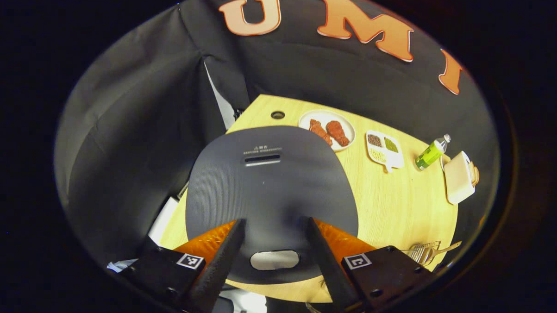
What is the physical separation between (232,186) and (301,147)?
0.342 feet

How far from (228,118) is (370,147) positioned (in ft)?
3.82

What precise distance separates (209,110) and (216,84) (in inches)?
9.01

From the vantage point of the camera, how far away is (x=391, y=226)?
0.26 m

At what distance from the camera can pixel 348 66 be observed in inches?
16.04

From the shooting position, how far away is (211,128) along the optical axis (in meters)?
1.08

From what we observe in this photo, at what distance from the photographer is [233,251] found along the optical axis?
98 millimetres

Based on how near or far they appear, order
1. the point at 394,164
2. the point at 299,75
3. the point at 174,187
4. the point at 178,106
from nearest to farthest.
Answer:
the point at 394,164, the point at 299,75, the point at 178,106, the point at 174,187

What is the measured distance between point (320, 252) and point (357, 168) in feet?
1.17

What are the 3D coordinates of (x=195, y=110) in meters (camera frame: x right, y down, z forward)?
(-0.534, -0.345, 0.806)

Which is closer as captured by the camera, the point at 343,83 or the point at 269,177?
the point at 269,177

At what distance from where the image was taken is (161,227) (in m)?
0.62

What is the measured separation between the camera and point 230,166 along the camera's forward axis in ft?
0.59

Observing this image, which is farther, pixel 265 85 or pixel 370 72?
pixel 265 85

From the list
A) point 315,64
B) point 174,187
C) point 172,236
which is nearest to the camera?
point 172,236

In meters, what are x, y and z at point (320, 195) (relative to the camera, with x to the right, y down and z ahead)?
(0.047, 0.048, 0.154)

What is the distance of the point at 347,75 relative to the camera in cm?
44.2

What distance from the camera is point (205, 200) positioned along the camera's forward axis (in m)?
0.15

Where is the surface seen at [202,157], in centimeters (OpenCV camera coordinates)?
(-10.8, 0.1, 19.0)

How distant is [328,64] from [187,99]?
76.9 centimetres

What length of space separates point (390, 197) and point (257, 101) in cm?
64.1

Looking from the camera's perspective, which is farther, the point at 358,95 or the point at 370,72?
the point at 358,95

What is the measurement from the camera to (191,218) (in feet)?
0.45
